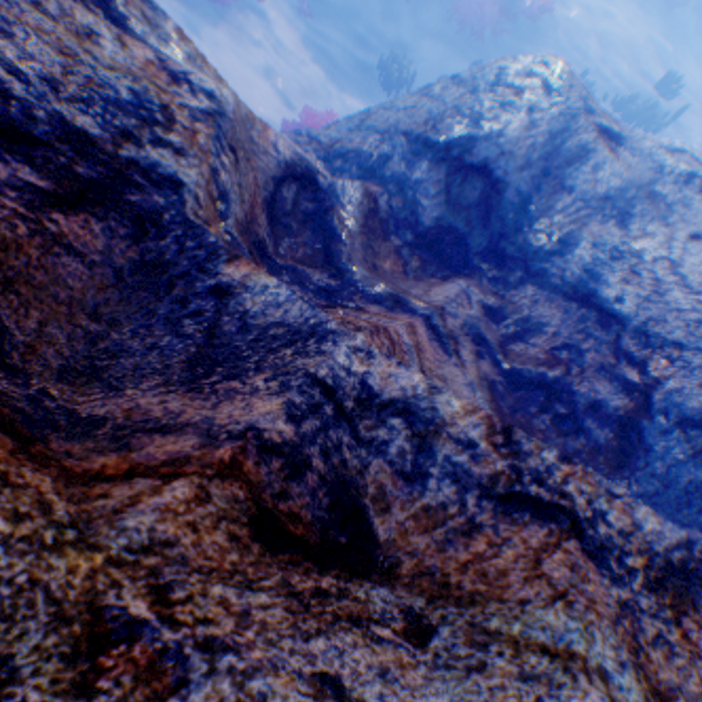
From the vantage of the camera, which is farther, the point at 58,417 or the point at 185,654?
the point at 58,417

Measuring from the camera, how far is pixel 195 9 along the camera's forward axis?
1232 cm

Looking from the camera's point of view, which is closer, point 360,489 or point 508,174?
point 360,489

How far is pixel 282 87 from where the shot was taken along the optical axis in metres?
13.2

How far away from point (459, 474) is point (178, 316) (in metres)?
1.11

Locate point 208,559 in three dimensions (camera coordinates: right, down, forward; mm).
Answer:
(-322, 467, 1508)

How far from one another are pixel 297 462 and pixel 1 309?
3.04 feet

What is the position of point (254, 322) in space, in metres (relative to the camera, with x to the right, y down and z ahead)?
(-0.35, -0.10, 2.45)

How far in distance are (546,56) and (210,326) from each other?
5.71 meters

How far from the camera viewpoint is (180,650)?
1.22 metres

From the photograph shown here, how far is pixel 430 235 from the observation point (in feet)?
17.3

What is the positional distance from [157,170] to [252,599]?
1611 millimetres

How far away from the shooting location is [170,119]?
2.55 m

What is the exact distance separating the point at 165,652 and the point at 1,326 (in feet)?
3.53

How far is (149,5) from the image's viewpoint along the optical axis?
3112 mm

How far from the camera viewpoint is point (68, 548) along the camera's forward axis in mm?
1263

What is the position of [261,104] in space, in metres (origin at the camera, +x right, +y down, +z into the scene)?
(-1.65, -4.50, 12.33)

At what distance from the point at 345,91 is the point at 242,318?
13.5 m

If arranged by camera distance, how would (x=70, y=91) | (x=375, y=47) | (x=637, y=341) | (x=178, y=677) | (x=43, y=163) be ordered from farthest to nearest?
(x=375, y=47), (x=637, y=341), (x=70, y=91), (x=43, y=163), (x=178, y=677)

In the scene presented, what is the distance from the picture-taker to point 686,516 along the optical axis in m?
4.13

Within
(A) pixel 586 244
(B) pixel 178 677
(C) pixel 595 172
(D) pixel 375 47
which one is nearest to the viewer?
(B) pixel 178 677

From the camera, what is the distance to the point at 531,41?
17.2 m

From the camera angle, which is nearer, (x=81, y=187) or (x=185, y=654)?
(x=185, y=654)
